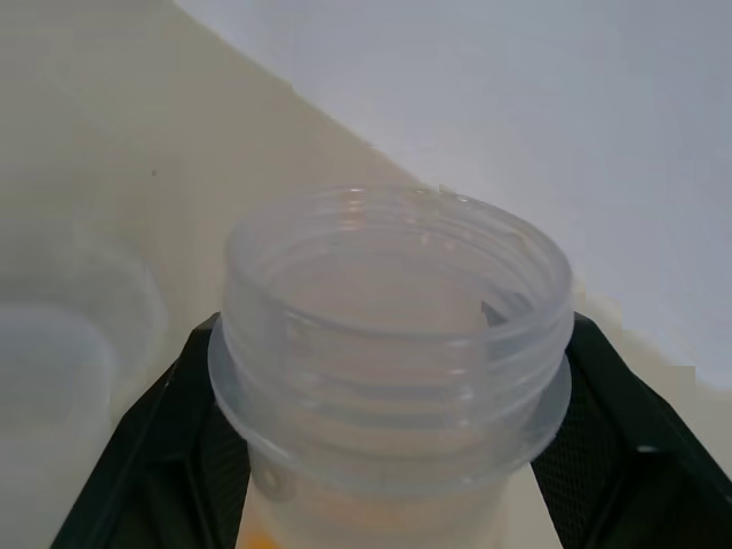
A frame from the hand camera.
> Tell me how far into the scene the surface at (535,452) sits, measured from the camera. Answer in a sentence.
From the lens, the surface at (535,452) is about 0.070 meters away.
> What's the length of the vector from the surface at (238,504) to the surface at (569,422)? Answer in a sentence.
The vector from the surface at (238,504) to the surface at (569,422) has a length of 0.053 meters.
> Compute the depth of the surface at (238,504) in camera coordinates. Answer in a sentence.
Looking through the camera, the surface at (238,504) is about 0.070 meters away.
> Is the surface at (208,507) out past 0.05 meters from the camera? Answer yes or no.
Yes.
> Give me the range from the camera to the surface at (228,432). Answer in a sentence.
Relative to the camera, the surface at (228,432) sits at a depth of 0.065 meters.
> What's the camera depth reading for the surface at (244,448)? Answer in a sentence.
The camera is separated from the surface at (244,448) by 0.069 meters.
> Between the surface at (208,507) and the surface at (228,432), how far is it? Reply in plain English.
Straight-line distance, the surface at (228,432) to the surface at (208,507): 0.010 meters.
